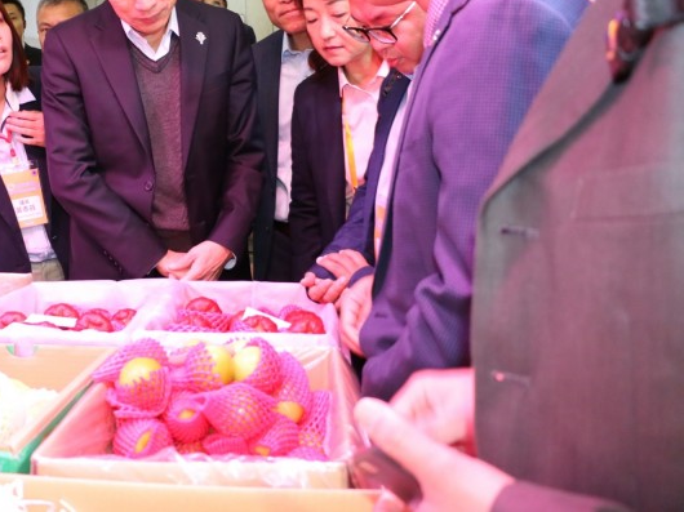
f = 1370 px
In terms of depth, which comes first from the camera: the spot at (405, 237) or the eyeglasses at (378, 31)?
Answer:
The spot at (405, 237)
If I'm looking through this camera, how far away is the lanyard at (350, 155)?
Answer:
3.56m
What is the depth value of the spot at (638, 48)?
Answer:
1.48m
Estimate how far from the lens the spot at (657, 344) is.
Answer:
1.48m
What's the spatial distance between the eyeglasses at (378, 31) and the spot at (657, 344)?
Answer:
1.43m
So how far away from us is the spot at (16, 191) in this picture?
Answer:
3.63m
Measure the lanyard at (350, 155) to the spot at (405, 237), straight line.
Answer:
1.39m
